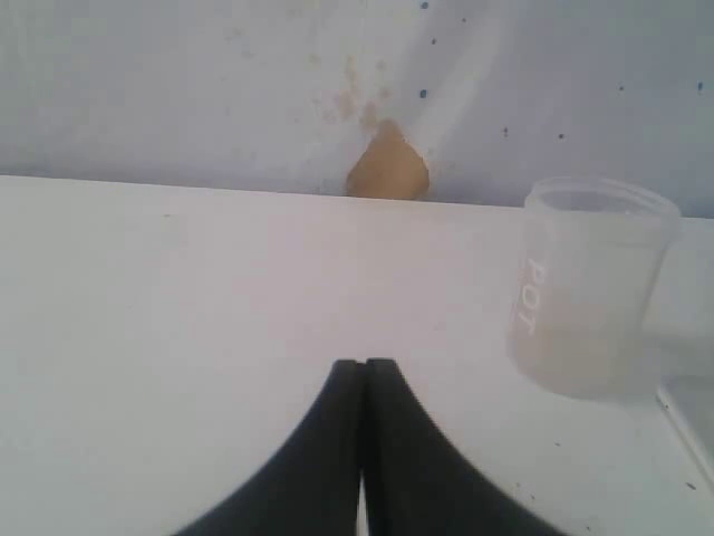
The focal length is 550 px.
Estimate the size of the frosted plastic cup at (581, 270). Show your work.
True size ≈ 16.0 cm
Edge pixels: (540, 383), (614, 181)
Size in pixels = sqrt((614 - 540)^2 + (383 - 181)^2) = 215 px
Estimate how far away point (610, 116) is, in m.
0.70
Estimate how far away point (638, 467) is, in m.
0.35
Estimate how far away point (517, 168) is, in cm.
75.0
